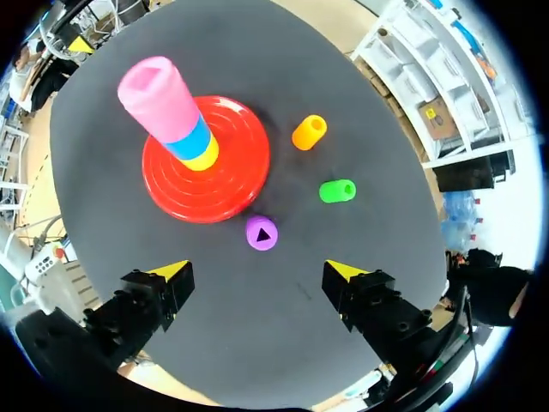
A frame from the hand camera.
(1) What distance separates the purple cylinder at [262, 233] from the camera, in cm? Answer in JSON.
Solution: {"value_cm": 18.1}
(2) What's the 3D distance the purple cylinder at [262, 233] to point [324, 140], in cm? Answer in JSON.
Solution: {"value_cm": 16.0}
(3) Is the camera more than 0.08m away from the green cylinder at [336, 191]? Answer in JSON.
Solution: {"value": true}
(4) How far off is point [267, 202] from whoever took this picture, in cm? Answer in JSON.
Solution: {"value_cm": 23.1}
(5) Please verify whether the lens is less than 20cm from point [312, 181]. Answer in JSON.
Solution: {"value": false}
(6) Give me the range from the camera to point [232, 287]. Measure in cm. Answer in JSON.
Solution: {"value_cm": 22.2}
